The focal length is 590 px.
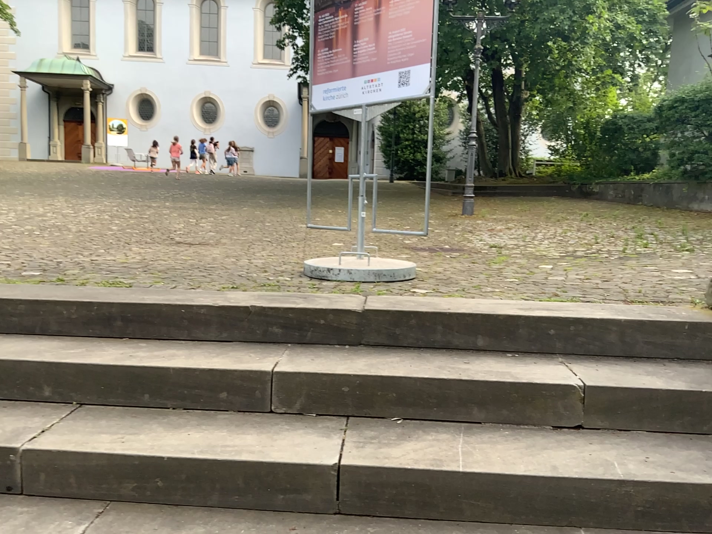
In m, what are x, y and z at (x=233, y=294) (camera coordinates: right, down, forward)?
(-0.48, 0.11, 2.47)

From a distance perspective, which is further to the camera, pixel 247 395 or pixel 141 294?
pixel 141 294

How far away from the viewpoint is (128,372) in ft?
6.54

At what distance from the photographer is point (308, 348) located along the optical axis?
2113 mm

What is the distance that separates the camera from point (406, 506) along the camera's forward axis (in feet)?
5.33

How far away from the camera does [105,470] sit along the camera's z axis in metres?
1.65

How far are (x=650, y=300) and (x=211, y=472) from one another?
2.06 meters

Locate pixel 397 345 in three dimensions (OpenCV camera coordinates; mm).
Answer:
(170, 278, 2131)

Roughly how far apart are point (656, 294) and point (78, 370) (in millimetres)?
2474

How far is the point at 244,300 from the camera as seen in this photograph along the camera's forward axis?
7.86 ft

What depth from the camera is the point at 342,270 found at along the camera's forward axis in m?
2.96

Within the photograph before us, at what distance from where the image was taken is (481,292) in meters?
2.67

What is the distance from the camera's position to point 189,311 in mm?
2336

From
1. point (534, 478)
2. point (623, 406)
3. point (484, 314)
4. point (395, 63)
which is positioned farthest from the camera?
point (395, 63)

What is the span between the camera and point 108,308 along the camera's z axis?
7.72 feet

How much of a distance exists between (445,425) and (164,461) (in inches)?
33.7

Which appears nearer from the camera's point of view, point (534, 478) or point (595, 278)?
point (534, 478)

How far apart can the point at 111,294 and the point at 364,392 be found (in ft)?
3.84

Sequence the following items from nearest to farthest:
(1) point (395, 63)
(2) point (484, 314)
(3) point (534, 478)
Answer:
1. (3) point (534, 478)
2. (2) point (484, 314)
3. (1) point (395, 63)

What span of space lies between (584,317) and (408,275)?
2.87ft

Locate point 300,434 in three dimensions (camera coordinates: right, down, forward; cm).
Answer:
(-15, 50, 180)

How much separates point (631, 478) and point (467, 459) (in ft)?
1.42

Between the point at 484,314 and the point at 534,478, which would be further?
the point at 484,314
